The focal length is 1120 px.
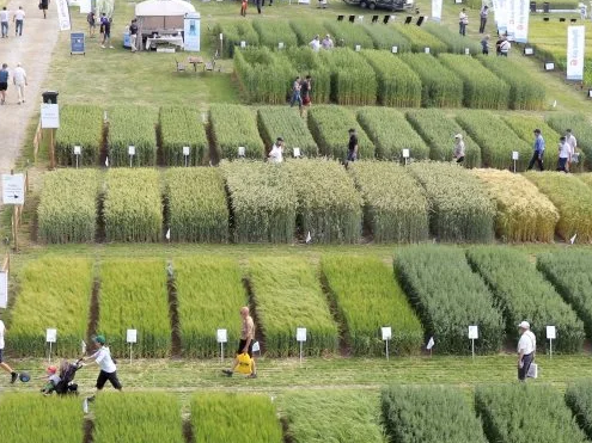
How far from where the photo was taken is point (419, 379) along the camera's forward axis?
19.9 m

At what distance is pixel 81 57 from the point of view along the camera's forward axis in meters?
40.9

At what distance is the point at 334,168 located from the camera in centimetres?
2725

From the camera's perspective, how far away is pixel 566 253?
78.9 ft

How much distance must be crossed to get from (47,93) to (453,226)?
477 inches

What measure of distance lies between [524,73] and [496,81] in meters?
2.11

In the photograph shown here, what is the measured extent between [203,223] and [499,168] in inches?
363

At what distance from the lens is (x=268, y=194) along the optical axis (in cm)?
2554

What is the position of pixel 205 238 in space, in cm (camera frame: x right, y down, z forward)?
(-205, 38, 2515)

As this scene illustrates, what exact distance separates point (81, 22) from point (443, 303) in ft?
98.5

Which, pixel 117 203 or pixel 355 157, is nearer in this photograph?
pixel 117 203

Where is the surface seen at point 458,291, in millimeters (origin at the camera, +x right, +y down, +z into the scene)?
(3126, 1361, 21690)

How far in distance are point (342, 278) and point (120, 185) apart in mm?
6442

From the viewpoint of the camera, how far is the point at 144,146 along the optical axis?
2935 cm

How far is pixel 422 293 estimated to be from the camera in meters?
21.6

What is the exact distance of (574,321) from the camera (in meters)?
21.1

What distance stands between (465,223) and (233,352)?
7.90 m

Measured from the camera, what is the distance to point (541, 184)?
90.7 ft

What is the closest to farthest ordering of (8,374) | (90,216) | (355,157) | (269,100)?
(8,374) → (90,216) → (355,157) → (269,100)

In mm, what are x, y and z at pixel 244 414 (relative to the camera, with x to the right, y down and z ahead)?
(-787, 2956, 17039)

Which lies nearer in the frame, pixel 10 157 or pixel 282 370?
pixel 282 370

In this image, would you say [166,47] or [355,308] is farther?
[166,47]

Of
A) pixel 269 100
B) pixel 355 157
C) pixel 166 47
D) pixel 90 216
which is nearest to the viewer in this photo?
pixel 90 216
